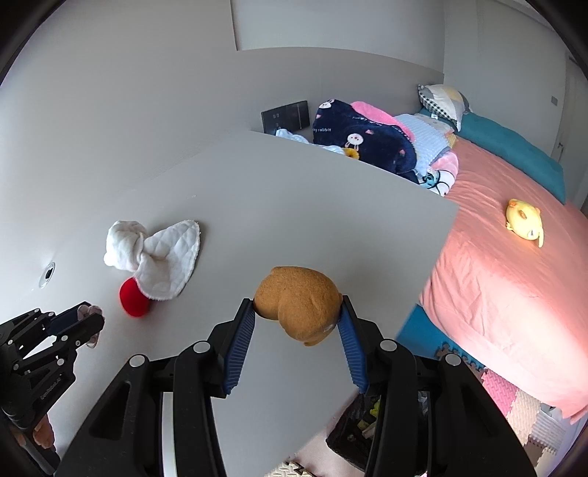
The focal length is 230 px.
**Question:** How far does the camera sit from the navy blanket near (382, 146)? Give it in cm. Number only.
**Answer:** 47.3

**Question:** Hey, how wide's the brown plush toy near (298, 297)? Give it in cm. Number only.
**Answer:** 4.2

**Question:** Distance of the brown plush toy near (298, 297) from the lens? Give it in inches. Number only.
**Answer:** 4.1

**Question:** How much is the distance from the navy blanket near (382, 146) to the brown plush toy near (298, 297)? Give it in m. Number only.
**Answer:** 0.500

